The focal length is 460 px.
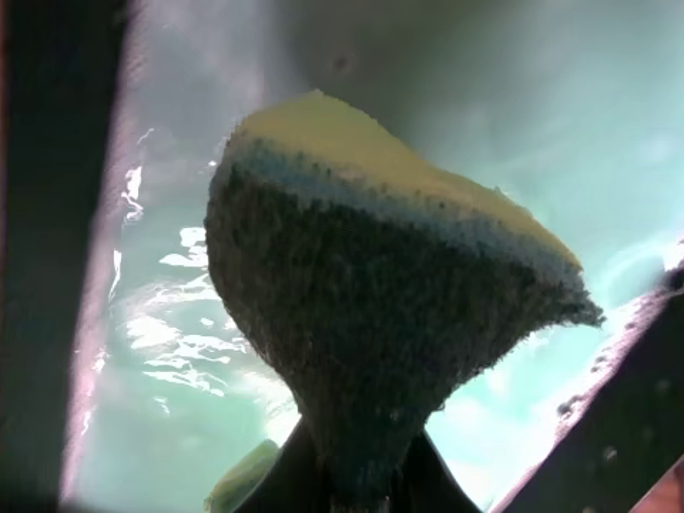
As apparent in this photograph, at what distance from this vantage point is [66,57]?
0.378ft

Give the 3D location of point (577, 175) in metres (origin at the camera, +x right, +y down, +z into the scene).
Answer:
(0.066, -0.023, 0.127)

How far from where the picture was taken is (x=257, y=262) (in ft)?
0.220

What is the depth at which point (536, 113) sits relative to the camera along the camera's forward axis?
11.9 cm

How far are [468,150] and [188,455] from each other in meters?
0.151

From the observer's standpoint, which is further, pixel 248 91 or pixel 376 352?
pixel 248 91

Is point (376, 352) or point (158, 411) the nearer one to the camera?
point (376, 352)

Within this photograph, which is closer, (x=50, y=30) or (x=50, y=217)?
(x=50, y=30)

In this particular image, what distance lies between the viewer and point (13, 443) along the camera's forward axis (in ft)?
0.586

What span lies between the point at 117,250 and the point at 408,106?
93mm

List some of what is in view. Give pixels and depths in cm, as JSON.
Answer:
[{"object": "sponge", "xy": [369, 314], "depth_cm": 6.4}]

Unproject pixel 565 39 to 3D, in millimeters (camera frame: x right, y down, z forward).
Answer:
(55, -53, 111)

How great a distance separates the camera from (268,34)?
4.38 inches

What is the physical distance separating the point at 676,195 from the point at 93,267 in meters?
0.174

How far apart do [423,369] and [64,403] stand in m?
0.157

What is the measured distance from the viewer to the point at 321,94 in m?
0.117

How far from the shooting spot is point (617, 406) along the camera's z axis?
0.165 m

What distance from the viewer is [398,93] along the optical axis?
0.117 m
